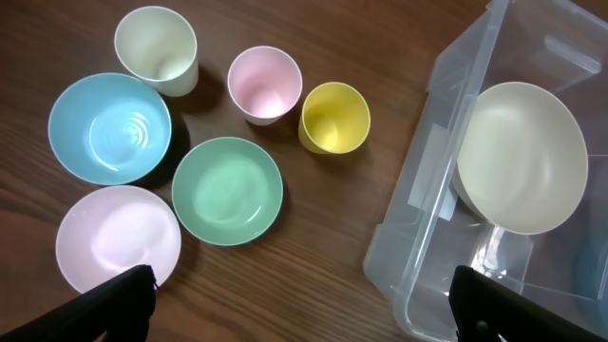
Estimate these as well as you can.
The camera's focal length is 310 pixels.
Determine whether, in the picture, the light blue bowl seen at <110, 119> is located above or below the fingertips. above
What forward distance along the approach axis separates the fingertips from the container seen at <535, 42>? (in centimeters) 33.8
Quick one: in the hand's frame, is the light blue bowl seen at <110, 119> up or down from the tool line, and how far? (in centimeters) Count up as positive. -3.1
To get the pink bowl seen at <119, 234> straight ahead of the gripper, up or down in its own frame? down
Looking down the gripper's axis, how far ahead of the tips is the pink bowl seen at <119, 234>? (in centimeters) 21.5
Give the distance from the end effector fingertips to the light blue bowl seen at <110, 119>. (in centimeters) 36.2
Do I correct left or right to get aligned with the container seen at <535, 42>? right
